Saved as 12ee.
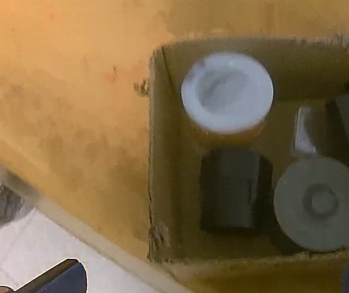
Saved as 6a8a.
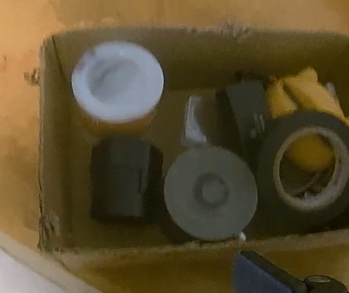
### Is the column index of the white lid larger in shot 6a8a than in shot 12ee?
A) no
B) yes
A)

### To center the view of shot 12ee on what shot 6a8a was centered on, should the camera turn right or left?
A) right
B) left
A)

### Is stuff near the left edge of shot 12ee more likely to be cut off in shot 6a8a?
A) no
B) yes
B)

